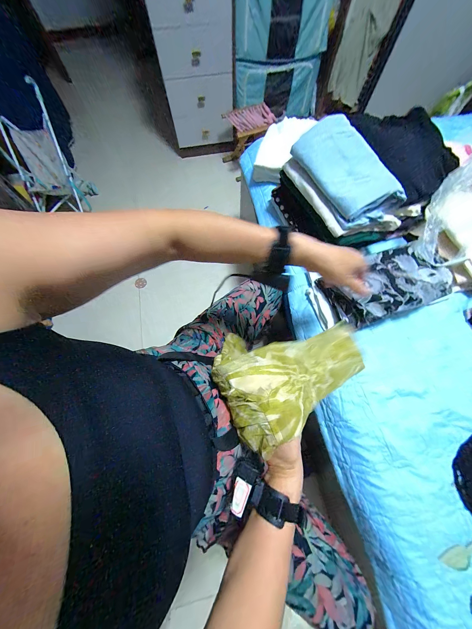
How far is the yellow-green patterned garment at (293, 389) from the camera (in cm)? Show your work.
Endpoints: (211, 369), (363, 369)
Real span: about 29.5 cm
Span in pixels = 363 - 211 = 152 px
Focal length: about 200 px
Distance = focal length * real span / span in pixels = 200 * 29.5 / 152 = 38.8 cm
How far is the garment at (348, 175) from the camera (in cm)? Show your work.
Endpoints: (317, 121), (389, 210)
Real span: about 28.2 cm
Span in pixels = sqrt((389 - 317)^2 + (210 - 121)^2) = 114 px
Distance = focal length * real span / span in pixels = 200 * 28.2 / 114 = 49.5 cm
